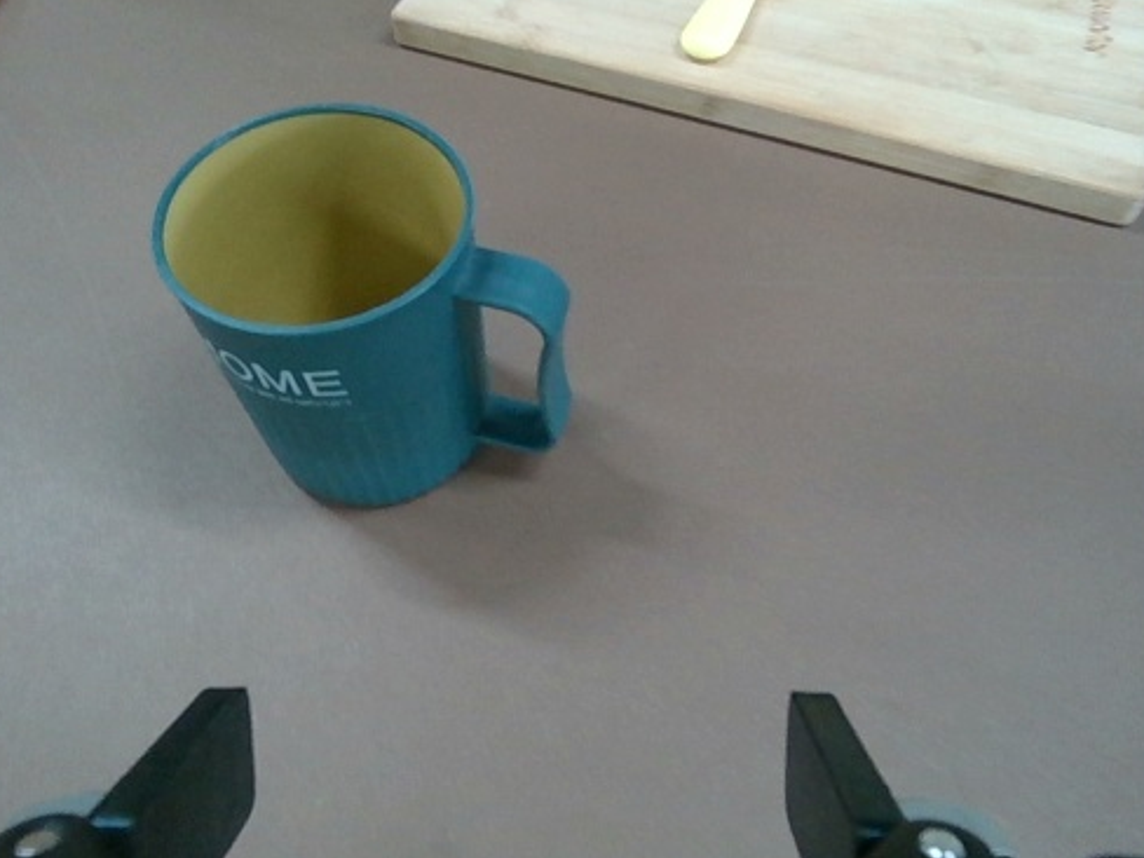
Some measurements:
- Suppose I mirror this picture across its vertical axis. Would the cup then appear on the right or left?
= right
- Of the cup and the handle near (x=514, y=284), how many sit further right in the photo than the handle: none or one?
= none
